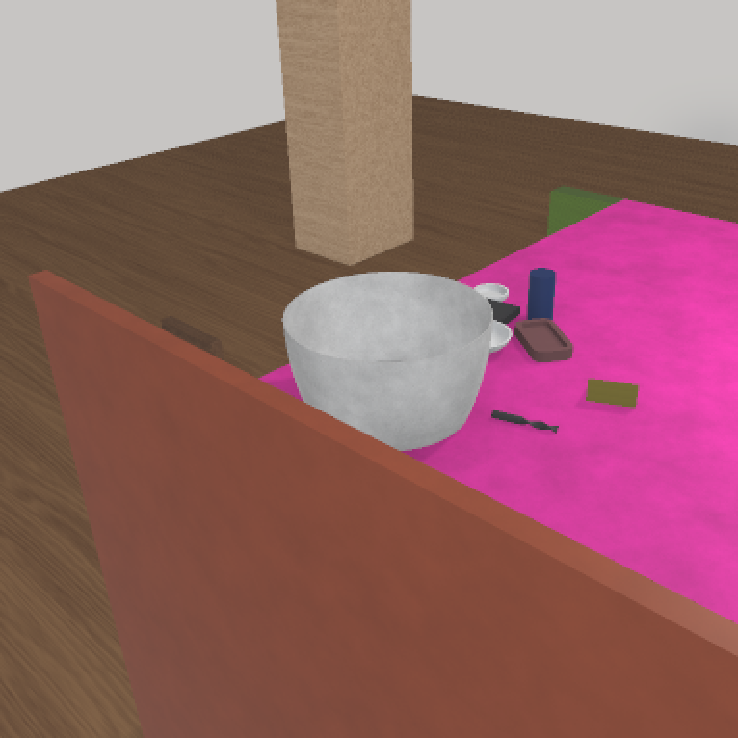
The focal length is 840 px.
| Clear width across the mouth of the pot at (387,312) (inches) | 9.6 |
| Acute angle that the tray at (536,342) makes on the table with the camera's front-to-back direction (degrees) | 9 |
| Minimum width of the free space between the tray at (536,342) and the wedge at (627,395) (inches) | 2.6 |
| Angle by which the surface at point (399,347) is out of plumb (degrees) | 16 |
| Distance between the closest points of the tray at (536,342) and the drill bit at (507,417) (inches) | 5.9 |
